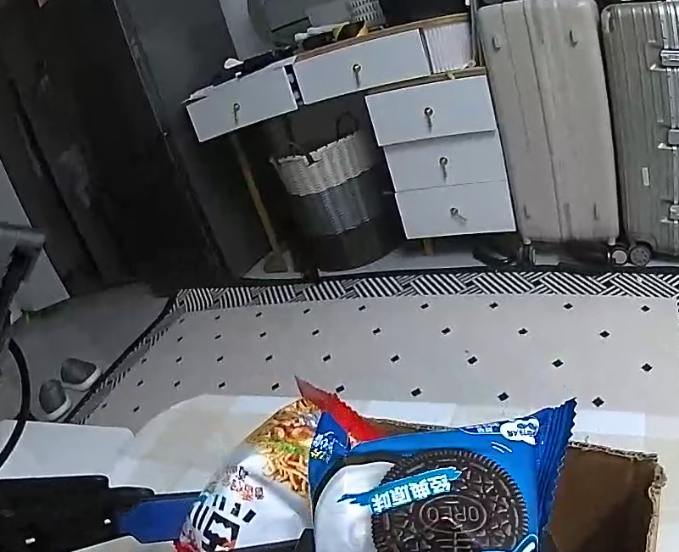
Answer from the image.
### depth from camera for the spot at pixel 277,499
5.9 inches

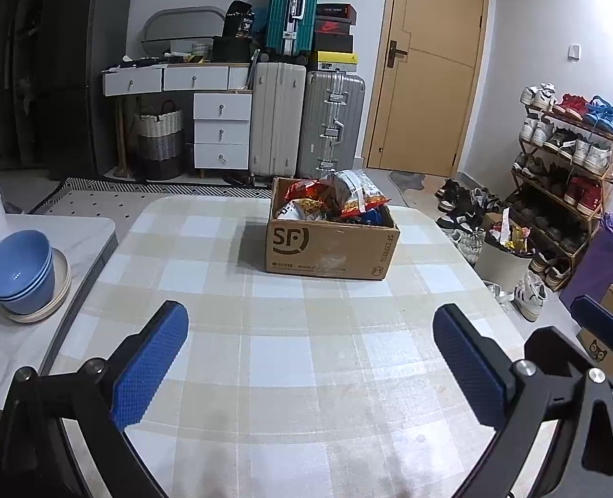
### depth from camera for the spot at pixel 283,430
11.2 inches

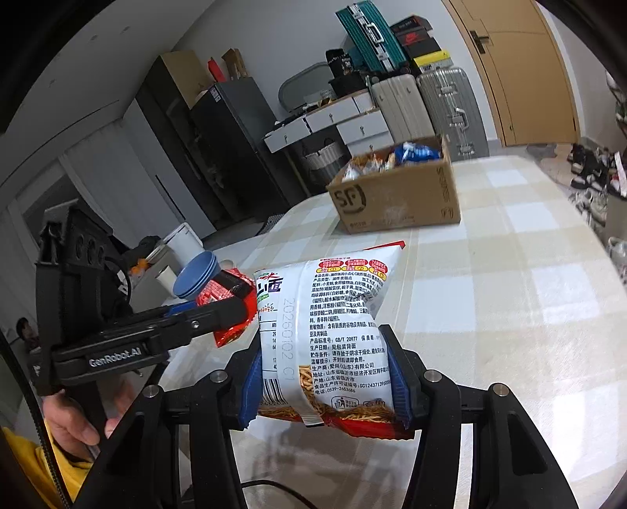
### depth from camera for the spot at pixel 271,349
3.8 inches

